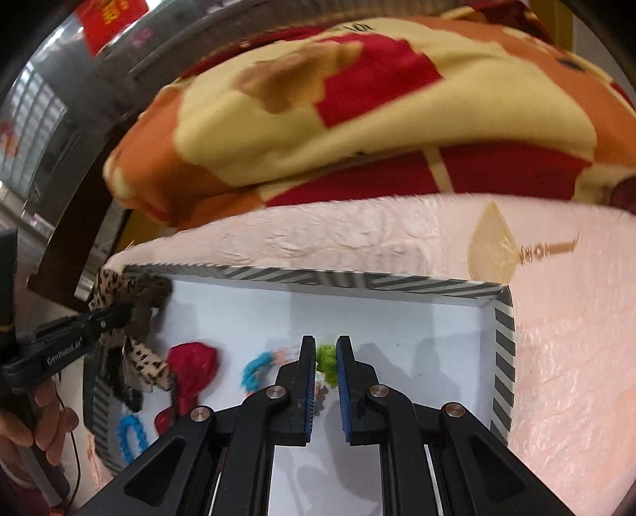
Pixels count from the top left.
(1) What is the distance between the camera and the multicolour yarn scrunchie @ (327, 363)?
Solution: about 5.3 inches
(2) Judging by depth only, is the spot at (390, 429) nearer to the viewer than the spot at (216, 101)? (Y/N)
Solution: Y
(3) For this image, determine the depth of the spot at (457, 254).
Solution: about 5.5 inches
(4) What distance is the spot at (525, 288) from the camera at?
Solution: about 5.0 inches
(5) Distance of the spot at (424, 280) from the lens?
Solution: about 4.6 inches
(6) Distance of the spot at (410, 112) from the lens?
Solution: about 4.4 inches
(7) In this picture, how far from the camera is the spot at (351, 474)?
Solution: about 4.5 inches
